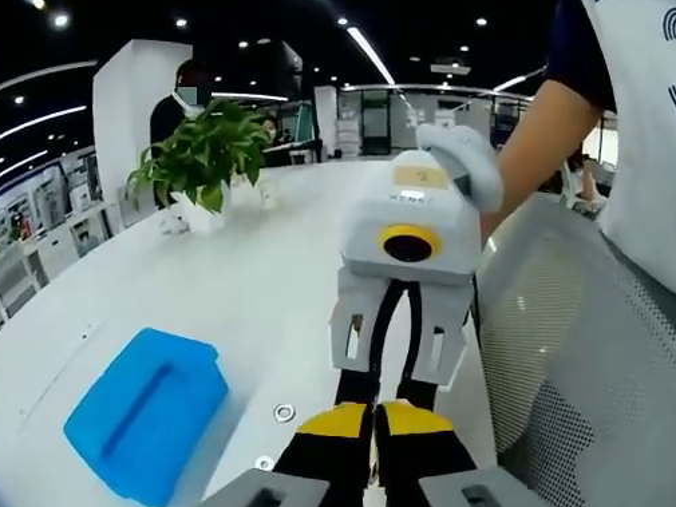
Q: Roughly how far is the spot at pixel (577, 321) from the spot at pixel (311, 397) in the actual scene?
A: about 0.26 meters
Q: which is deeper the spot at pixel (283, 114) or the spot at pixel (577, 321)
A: the spot at pixel (283, 114)
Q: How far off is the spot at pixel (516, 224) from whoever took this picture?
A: about 0.31 meters
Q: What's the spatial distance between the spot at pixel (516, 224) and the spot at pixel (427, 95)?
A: about 6.27 meters
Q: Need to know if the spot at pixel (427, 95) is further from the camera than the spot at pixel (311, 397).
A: yes
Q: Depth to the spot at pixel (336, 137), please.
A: about 6.05 meters
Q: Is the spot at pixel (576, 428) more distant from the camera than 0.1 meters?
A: yes
